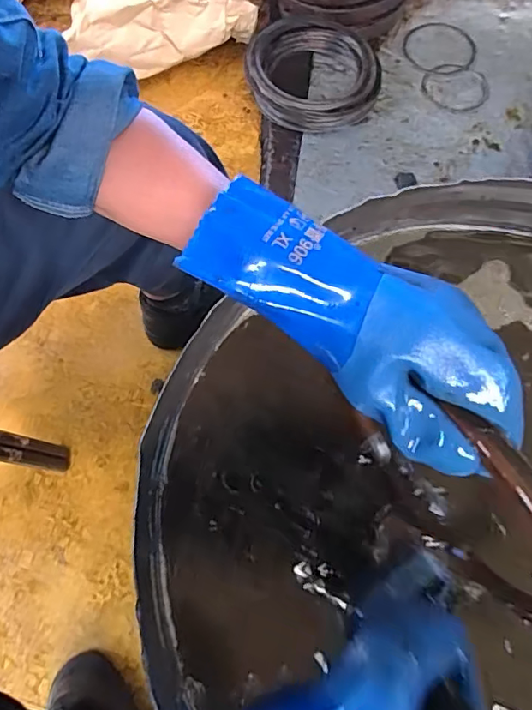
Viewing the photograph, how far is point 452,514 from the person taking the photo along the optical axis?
18.63 inches

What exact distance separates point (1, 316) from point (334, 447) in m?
0.311

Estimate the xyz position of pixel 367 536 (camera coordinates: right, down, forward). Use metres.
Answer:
(0.074, 0.134, 0.465)

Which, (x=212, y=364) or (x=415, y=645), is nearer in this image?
(x=415, y=645)

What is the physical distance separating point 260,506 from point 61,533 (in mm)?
403

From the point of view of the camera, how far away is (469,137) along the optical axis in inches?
34.74

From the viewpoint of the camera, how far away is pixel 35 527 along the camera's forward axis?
74.0 cm

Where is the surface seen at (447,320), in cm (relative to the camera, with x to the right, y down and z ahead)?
(9.6, -2.3, 30.1)

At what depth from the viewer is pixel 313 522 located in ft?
1.548

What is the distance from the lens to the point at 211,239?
301 mm

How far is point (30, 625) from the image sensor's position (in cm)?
71.1

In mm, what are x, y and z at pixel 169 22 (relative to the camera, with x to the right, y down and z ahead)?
(-171, -600, 818)

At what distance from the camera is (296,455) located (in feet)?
1.604

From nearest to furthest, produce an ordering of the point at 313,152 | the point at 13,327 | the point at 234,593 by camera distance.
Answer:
1. the point at 13,327
2. the point at 234,593
3. the point at 313,152

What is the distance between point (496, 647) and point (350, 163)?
0.663m

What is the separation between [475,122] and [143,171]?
0.775 meters

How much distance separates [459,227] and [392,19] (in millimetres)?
595

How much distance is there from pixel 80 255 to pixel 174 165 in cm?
12.7

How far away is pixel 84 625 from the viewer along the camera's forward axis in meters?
0.713

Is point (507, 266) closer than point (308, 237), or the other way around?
point (308, 237)

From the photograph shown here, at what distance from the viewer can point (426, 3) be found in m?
0.923

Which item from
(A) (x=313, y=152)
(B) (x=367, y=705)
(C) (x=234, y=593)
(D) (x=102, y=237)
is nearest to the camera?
(B) (x=367, y=705)

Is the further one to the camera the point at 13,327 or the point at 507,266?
the point at 507,266
